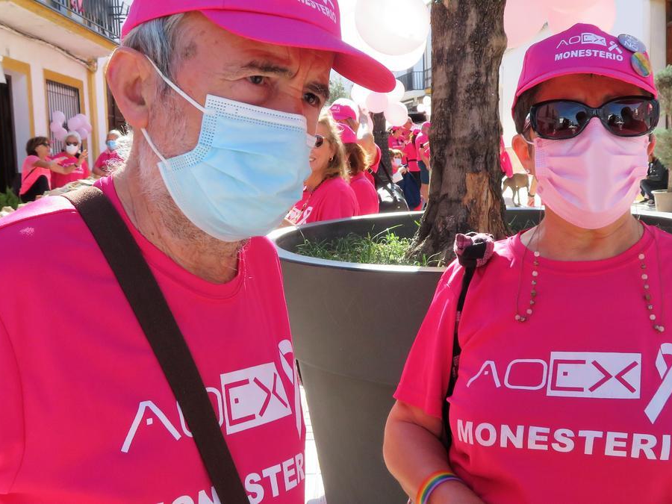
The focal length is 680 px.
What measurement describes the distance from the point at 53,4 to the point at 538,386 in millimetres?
14853

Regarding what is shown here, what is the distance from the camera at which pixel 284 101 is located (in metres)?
1.42

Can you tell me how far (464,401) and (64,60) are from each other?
17.0 m

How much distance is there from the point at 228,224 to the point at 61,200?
314 millimetres

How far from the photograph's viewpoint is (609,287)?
1618 millimetres

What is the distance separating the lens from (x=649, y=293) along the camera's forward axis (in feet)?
5.22

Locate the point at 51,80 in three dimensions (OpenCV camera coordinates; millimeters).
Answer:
(-6580, -3966, 15659)

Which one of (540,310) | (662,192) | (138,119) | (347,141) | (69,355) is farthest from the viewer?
(662,192)

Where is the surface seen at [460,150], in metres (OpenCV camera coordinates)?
(0.65, -0.53, 3.53)

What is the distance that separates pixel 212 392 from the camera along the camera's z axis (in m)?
1.28

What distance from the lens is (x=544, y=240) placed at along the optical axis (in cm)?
179

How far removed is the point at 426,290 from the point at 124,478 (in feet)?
5.16

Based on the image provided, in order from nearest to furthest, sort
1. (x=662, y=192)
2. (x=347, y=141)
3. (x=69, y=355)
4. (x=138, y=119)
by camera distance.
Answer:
(x=69, y=355) < (x=138, y=119) < (x=347, y=141) < (x=662, y=192)

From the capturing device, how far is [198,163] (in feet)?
4.41

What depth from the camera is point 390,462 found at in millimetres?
1750

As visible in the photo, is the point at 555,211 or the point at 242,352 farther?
the point at 555,211

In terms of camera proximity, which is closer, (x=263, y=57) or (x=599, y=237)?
(x=263, y=57)

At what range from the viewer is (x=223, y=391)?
4.26 feet

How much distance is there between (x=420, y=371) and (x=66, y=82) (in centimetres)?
1693

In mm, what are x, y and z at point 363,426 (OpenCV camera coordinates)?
(115, 740, 2877)

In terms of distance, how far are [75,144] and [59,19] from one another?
289 cm

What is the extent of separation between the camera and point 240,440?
130cm

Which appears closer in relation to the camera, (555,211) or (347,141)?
(555,211)
